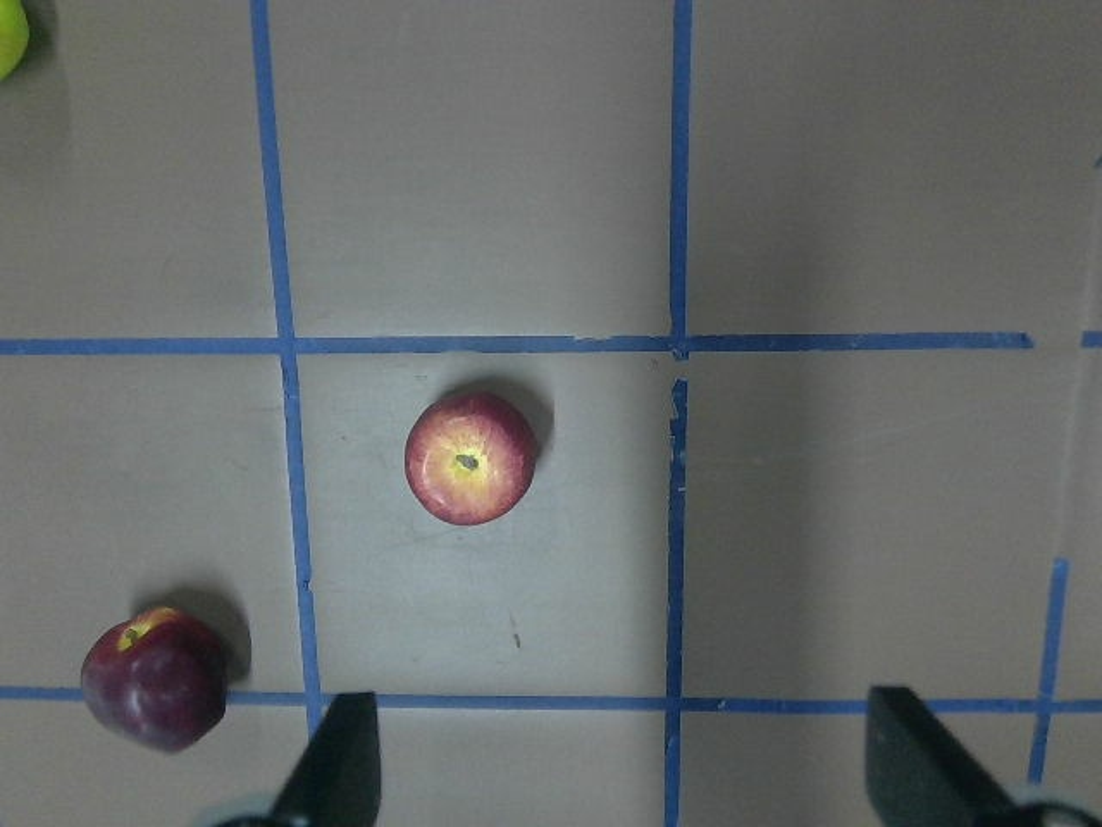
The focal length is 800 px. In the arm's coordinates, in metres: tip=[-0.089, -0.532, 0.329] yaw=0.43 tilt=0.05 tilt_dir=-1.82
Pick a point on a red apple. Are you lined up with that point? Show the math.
Red apple: at (155, 679)
Where the gripper would land: (598, 424)
Gap right in the picture ≈ -0.263 m
Gap up in the picture ≈ -0.137 m
Picture right, in the arm's axes = (cos(yaw), sin(yaw)) = (cos(0.43), sin(0.43)) = (0.909, 0.417)
Picture up, in the arm's axes = (-sin(yaw), cos(yaw)) = (-0.417, 0.909)
Move = gap right * picture right + gap up * picture up = -0.263 * (0.909, 0.417) + (-0.137) * (-0.417, 0.909) = (-0.182, -0.234) m
Goal = tip + move = (-0.089, -0.532) + (-0.182, -0.234) = (-0.271, -0.766) m
Distance to move = sqrt((-0.182)^2 + (-0.234)^2) = 0.296 m
Lined up (within 0.02 m)? 0.296 >= 0.02, so no
